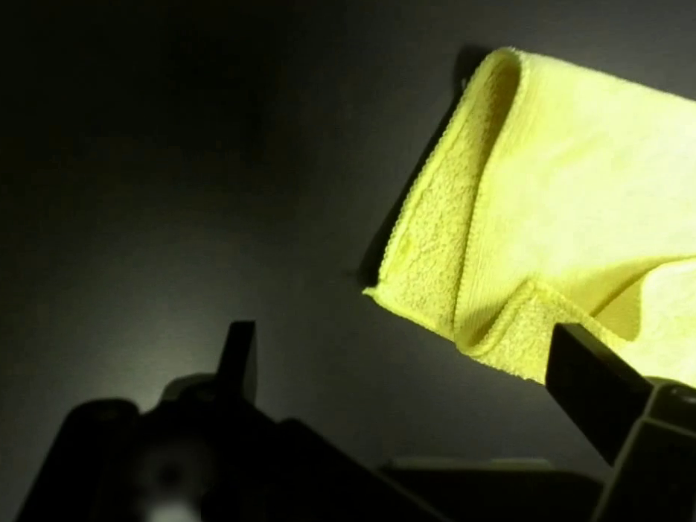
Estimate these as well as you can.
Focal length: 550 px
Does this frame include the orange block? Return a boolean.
False

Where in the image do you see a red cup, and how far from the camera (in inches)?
Not in frame

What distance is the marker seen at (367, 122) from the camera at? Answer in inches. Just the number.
Marker not found

